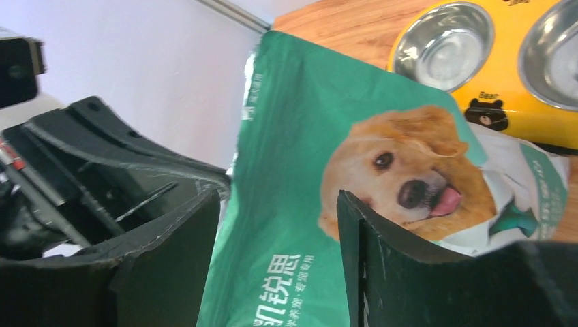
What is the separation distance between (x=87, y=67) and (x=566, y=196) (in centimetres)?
85.7

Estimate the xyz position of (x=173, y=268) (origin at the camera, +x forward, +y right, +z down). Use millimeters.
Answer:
(92, -35, 34)

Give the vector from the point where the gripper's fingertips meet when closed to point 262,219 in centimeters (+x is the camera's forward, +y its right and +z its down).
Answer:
(4.8, -1.0, 2.0)

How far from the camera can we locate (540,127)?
325 millimetres

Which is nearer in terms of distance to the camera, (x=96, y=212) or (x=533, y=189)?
(x=96, y=212)

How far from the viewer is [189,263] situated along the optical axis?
0.105 metres

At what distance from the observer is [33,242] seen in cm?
21.2

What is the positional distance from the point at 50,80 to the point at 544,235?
2.806 ft

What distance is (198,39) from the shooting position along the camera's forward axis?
2.611 feet

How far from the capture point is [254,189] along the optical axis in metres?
0.183

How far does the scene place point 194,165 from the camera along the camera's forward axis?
0.183 m

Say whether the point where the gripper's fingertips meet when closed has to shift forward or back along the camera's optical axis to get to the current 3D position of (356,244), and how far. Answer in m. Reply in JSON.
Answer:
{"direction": "back", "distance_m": 0.050}

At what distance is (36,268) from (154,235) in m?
0.043

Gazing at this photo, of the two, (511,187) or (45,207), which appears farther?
(511,187)

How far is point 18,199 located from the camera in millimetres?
200

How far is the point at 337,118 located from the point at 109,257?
0.146 metres

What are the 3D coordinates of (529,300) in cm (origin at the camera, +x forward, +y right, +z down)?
(3.3, 2.8, 1.6)

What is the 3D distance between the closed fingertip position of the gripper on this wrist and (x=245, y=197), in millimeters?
37

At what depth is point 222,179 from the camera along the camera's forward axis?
17.8 centimetres

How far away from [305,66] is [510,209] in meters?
0.185

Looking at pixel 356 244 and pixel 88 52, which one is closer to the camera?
pixel 356 244

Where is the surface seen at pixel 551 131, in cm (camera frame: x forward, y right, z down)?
(32.1, 29.4, -3.4)

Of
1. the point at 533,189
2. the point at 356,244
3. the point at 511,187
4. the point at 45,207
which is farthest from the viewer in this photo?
the point at 533,189

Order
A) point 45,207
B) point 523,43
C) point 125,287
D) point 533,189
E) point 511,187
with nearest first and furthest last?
point 125,287, point 45,207, point 511,187, point 533,189, point 523,43

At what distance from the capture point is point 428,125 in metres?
0.188

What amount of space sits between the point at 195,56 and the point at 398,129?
74.2 cm

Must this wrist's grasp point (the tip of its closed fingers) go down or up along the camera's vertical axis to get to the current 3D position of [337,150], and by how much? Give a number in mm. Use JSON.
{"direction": "up", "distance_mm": 26}
